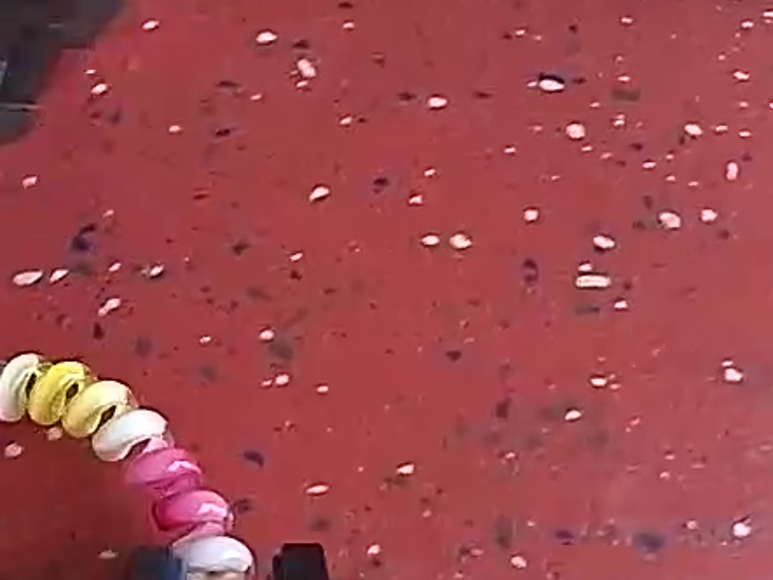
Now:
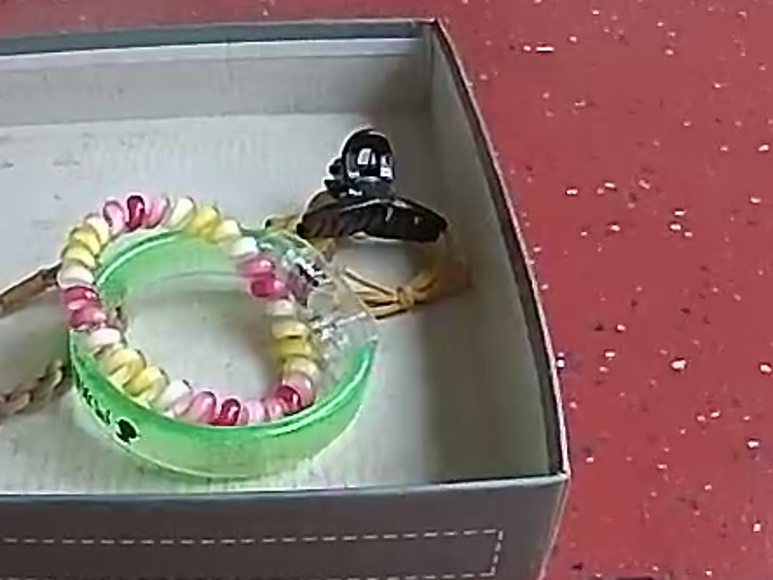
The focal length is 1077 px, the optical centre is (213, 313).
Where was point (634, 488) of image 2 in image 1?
out of view
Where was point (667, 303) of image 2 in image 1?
out of view
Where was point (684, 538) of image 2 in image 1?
out of view
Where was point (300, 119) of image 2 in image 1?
out of view
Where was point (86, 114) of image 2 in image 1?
out of view
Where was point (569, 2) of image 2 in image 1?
out of view
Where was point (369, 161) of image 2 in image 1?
out of view
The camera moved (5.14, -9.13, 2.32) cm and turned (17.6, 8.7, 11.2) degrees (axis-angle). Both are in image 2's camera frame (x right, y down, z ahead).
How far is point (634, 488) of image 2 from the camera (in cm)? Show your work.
Match in image 1: out of view, so can't triangulate
Estimated depth ≈ 23.6 cm
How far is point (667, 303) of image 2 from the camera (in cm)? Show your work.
Match in image 1: out of view, so can't triangulate
Estimated depth ≈ 28.6 cm
